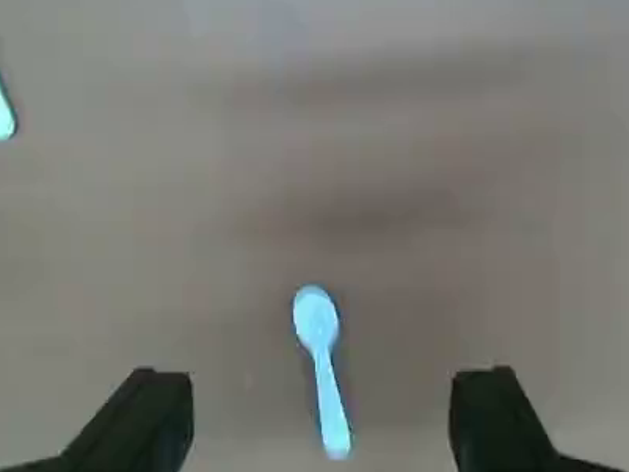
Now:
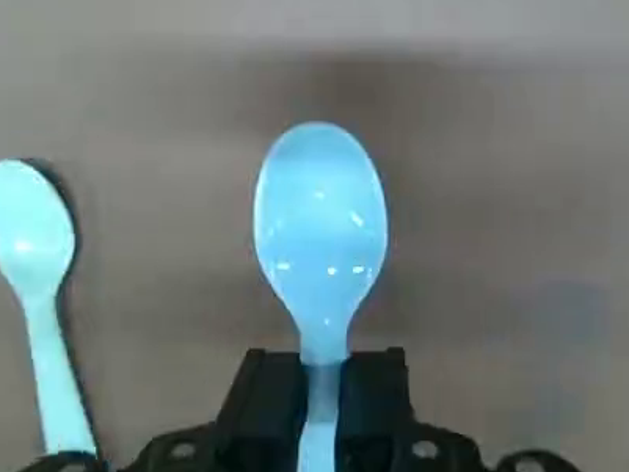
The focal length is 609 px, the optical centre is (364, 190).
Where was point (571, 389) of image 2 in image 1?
[289, 3]
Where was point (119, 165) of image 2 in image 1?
out of view
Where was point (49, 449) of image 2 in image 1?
out of view
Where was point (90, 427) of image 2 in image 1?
out of view
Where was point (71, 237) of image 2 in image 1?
out of view
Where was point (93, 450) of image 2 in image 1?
out of view
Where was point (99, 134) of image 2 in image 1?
out of view
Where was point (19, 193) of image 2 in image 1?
out of view
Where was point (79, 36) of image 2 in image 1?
out of view
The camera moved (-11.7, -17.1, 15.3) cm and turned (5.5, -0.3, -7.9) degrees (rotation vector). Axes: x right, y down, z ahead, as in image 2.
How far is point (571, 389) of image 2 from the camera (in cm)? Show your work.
Same point in image 1: (289, 3)
Lens distortion: small
Without the rotation = (289, 3) rotated by (-5.5, 0.3, 7.9) degrees = (316, 57)
Disparity in y = 57 − 389 = -332 px
Pixels from centre = 57 − 190 = -133 px
Depth = (focal length × move down − pixels from centre × move ahead) ÷ disparity = (609 × (-17.1) − (-133) × 15.3) ÷ (-332) = (-10413.9 − (-2034.9)) ÷ (-332) = -8379 ÷ (-332) = 25.2 cm
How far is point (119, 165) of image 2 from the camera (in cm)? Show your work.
Same point in image 1: out of view, so can't triangulate
Depth ≈ 23.4 cm
